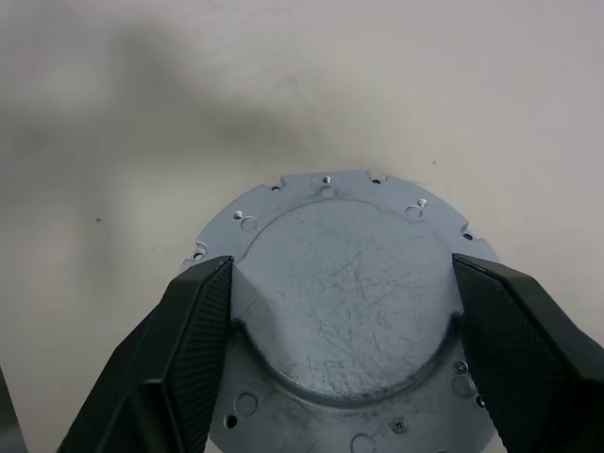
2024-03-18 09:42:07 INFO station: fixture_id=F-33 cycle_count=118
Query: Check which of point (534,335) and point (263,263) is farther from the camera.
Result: point (263,263)
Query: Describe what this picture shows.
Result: A round grey metal part with a raised centre and small holes around its rim sits on a pale surface between two black gripper fingers.
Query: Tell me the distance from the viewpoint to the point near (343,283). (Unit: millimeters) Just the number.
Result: 95
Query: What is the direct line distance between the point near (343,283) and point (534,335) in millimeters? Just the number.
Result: 43
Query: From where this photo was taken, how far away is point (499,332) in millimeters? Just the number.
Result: 73
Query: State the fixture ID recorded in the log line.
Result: The fixture ID is F-33.
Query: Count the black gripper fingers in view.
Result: Two gripper fingers
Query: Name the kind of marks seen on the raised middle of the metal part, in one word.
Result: Scratches
